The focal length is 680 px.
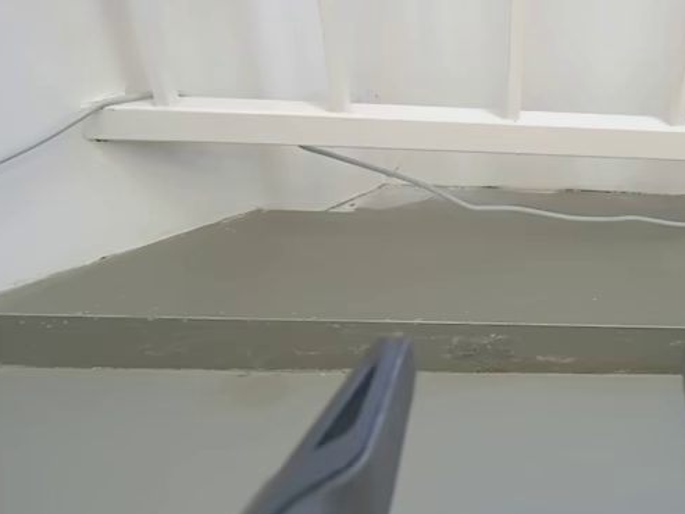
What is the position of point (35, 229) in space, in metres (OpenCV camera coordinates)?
(-0.334, -0.027, 0.867)

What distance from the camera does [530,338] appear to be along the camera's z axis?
75.0cm

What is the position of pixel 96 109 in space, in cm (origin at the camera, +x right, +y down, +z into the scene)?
(-25.7, -15.8, 83.5)

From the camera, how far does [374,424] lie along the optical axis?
92mm

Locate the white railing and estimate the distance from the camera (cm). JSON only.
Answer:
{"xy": [470, 131], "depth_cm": 76.7}

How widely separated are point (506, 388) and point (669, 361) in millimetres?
198

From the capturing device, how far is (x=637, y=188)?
1000 millimetres

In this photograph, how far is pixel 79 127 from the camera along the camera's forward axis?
83.9cm

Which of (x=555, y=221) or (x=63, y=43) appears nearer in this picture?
(x=63, y=43)

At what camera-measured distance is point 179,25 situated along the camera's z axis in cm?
86.1

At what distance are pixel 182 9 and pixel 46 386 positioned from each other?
1.489 feet

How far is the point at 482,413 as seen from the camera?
0.737 metres

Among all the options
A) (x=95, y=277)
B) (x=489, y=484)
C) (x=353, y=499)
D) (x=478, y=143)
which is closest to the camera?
(x=353, y=499)

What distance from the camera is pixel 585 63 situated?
948 millimetres

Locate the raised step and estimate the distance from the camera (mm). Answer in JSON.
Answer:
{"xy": [470, 263], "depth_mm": 857}

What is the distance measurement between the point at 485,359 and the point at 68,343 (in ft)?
1.555

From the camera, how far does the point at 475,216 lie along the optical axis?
95.1cm

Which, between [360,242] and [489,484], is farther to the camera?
[360,242]

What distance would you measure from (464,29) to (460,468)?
1.998 feet
